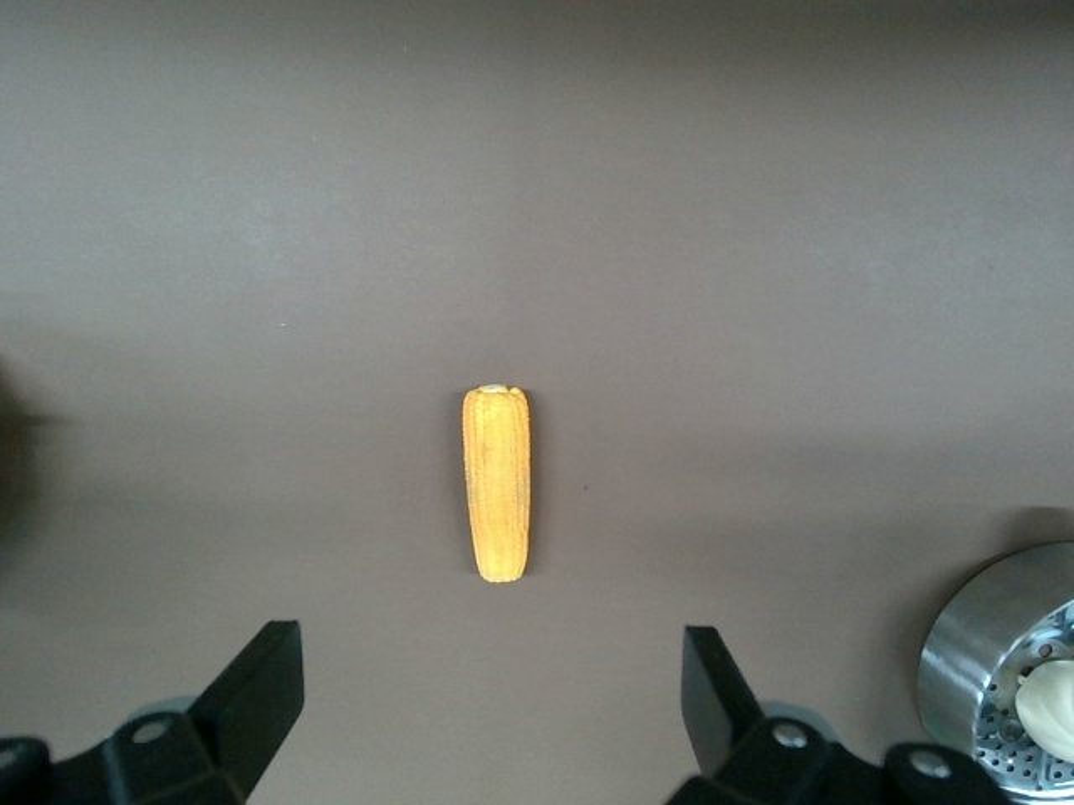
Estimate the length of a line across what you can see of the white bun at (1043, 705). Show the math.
True span ≈ 6.7 cm
Endpoints: (1043, 663), (1043, 750)
Span in the image = 750 − 663 = 87 px
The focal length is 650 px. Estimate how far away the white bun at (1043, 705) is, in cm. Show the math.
Distance = focal length × true span / span in the image = 650 × 6.7 / 87 = 50.1 cm
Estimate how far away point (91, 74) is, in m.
0.503
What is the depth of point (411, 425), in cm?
53.3
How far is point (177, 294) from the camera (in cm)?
52.5
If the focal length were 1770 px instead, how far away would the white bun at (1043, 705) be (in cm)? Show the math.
Distance = focal length × true span / span in the image = 1770 × 6.7 / 87 = 136.3 cm
